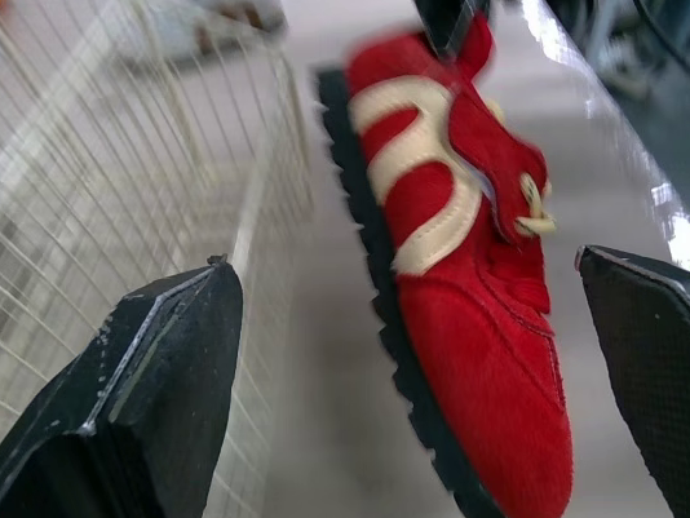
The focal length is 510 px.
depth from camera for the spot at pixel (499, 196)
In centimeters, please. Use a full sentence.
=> The camera sees the spot at pixel (499, 196) at a depth of 14.9 centimeters.
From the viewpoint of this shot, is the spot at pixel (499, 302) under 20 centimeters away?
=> yes
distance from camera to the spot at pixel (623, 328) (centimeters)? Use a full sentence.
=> From the viewpoint of this photo, the spot at pixel (623, 328) is 8.4 centimeters away.
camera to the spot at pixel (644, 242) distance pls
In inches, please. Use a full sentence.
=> Along the camera's viewing axis, the spot at pixel (644, 242) is 10.8 inches out.
